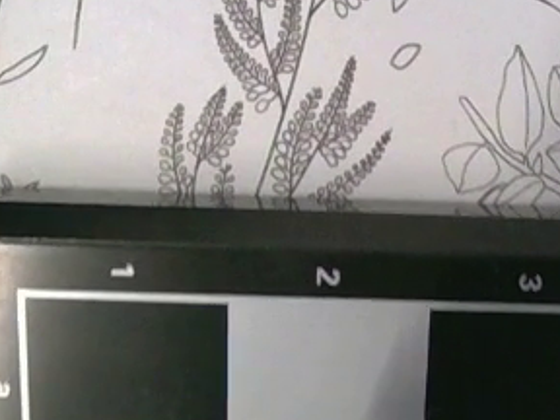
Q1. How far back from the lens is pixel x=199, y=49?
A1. 14.1 cm

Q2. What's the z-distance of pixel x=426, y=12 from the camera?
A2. 13.8 cm

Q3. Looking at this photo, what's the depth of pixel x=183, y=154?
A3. 14.4 cm

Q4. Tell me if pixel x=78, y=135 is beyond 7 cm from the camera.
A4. yes

